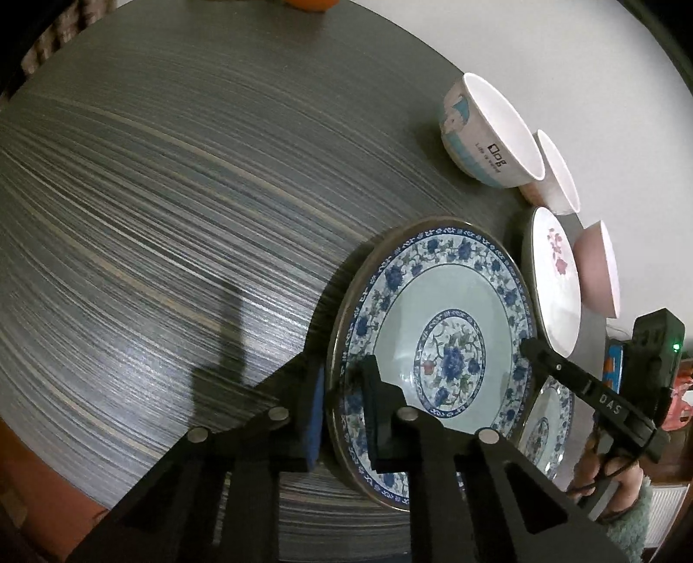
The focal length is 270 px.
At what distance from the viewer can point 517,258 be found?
233mm

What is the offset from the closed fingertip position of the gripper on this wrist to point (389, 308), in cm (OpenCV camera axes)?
(2.5, -2.7, 1.3)

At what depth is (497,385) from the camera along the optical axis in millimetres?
182

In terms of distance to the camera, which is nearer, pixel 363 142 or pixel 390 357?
pixel 390 357

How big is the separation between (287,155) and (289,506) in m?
0.20

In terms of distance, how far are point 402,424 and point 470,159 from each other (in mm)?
199

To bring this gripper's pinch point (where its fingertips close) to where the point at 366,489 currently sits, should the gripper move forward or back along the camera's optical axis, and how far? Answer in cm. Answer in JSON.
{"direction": "back", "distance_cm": 2.1}

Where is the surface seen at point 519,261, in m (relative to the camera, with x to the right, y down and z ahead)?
(0.183, -0.035, 0.235)

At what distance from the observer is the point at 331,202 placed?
149 millimetres

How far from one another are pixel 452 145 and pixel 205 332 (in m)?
0.22

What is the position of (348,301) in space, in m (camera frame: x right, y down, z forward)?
(0.002, 0.003, 0.120)

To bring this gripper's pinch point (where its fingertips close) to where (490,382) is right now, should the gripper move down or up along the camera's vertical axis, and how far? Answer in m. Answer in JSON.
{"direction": "down", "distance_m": 0.034}

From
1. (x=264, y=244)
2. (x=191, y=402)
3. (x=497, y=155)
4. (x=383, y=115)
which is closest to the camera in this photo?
(x=191, y=402)

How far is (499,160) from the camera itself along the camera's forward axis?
6.26 inches

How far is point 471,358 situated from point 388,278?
93 millimetres

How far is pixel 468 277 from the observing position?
177 mm

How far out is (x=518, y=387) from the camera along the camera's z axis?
7.28 inches

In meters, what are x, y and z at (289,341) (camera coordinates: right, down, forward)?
(-0.027, 0.023, 0.128)

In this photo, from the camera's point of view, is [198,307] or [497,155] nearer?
[198,307]

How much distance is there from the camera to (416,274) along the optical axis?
154 mm

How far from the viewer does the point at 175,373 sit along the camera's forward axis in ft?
0.34

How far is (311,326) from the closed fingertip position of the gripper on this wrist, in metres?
0.03

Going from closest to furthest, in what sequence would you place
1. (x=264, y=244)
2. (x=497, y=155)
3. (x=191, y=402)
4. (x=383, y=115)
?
(x=191, y=402) < (x=264, y=244) < (x=497, y=155) < (x=383, y=115)

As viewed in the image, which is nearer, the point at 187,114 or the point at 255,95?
the point at 187,114

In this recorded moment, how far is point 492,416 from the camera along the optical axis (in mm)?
175

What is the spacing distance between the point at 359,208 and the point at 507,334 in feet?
0.51

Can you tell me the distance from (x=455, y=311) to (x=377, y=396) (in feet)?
0.35
